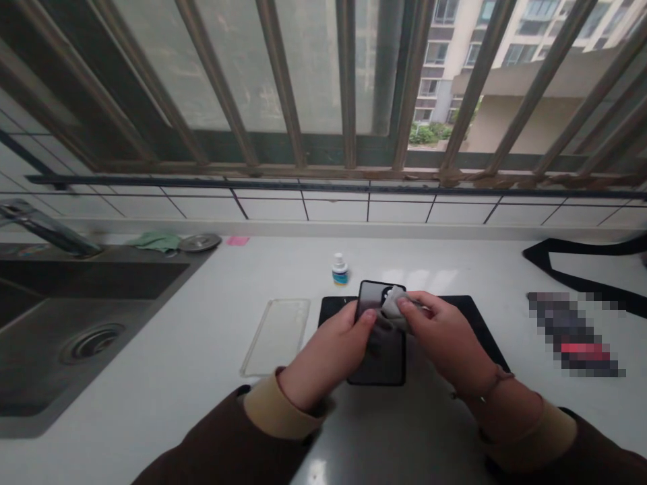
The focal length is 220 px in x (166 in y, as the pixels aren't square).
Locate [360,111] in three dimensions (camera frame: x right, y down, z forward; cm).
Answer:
(8.8, -39.9, 48.9)

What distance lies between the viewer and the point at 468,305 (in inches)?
13.91

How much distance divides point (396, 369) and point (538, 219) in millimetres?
585

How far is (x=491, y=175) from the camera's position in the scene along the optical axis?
15.27 inches

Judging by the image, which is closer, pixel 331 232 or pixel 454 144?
pixel 454 144

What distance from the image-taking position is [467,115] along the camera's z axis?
1.083ft

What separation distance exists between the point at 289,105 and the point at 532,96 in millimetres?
397

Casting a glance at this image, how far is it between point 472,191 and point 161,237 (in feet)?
2.39

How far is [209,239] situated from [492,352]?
0.66 meters

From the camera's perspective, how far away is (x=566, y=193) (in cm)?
37.9

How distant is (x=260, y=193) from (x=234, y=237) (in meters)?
0.18

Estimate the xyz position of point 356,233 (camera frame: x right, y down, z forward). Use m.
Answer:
(0.087, -0.029, 0.539)

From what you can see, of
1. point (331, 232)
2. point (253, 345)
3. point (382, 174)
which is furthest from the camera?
point (331, 232)

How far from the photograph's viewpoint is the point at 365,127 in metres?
0.51

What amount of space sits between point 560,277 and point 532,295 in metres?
0.11

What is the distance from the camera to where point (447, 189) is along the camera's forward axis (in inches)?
16.71

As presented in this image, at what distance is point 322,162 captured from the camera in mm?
550

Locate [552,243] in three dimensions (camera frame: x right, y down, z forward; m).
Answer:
(0.566, 0.003, 0.433)

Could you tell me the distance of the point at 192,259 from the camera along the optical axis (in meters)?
0.56

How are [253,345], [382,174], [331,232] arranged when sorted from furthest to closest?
[331,232]
[382,174]
[253,345]

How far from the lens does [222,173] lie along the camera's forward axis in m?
0.50

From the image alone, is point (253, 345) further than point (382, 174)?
No
